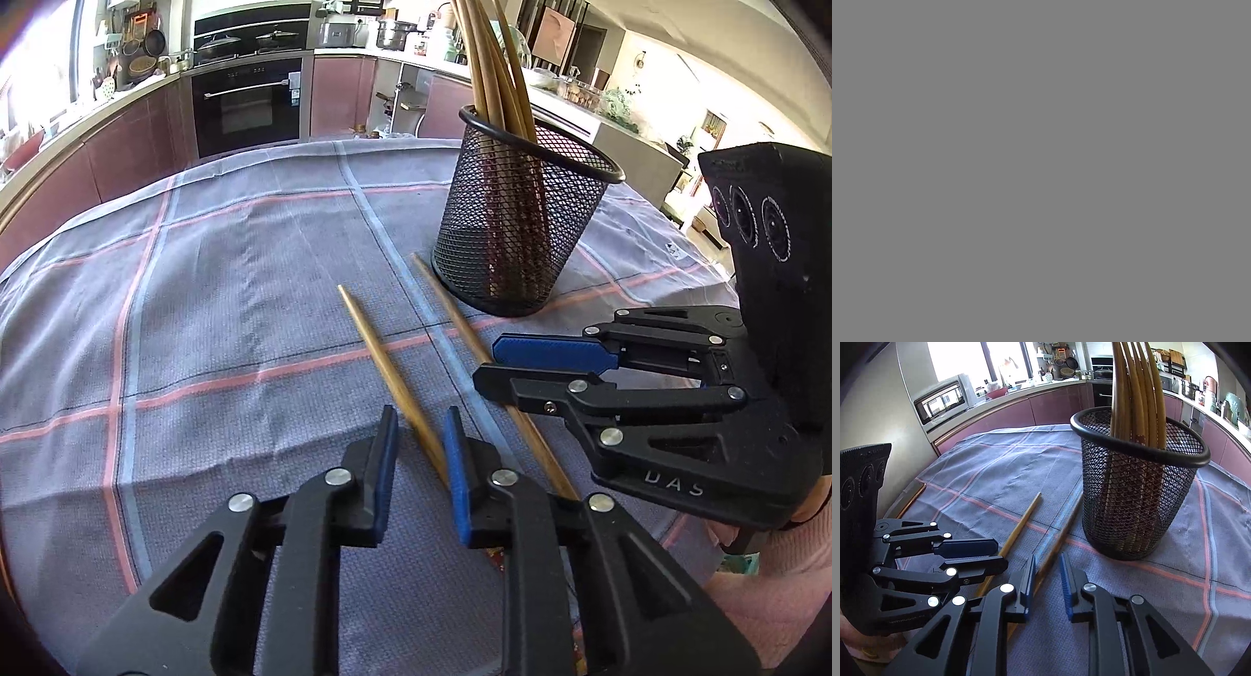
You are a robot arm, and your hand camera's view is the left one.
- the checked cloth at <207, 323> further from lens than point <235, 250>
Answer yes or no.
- No
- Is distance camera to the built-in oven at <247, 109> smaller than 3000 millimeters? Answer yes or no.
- Yes
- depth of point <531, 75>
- Roughly 755 millimeters
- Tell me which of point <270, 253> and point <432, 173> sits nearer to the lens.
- Point <270, 253>
